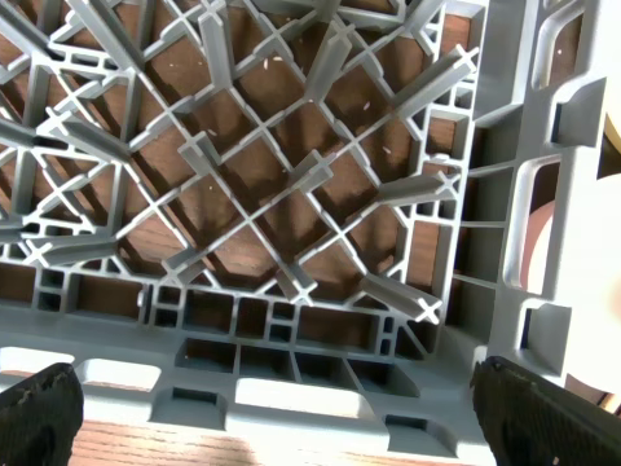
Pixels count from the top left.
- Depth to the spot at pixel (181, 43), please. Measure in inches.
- around 9.8 inches
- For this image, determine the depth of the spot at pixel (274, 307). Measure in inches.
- around 9.9 inches
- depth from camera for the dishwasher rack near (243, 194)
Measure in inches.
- around 10.0 inches
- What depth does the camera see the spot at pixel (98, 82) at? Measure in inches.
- around 9.0 inches
